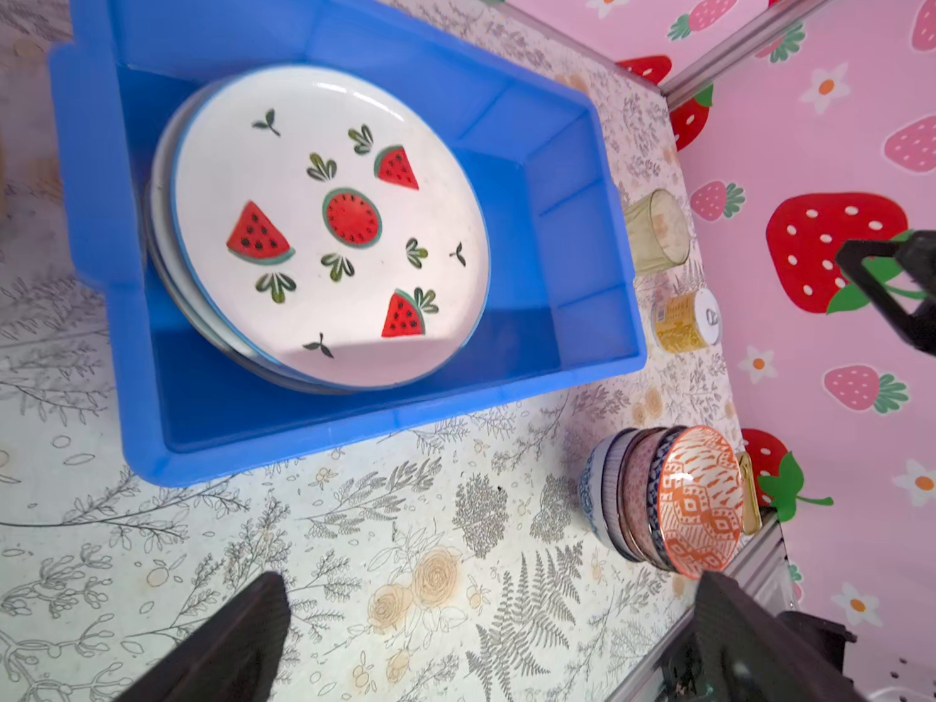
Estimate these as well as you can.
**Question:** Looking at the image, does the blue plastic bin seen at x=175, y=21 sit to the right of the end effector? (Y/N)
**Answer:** N.

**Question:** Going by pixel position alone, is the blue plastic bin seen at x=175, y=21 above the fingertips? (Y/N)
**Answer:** Y.

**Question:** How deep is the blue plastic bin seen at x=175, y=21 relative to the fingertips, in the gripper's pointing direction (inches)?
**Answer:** The blue plastic bin seen at x=175, y=21 is 8.9 in ahead.

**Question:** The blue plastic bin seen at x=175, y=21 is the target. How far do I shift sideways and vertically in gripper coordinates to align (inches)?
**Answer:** The sideways and vertical offset from the gripper's axis to the blue plastic bin seen at x=175, y=21 is 6.8 in left and 5.4 in up.

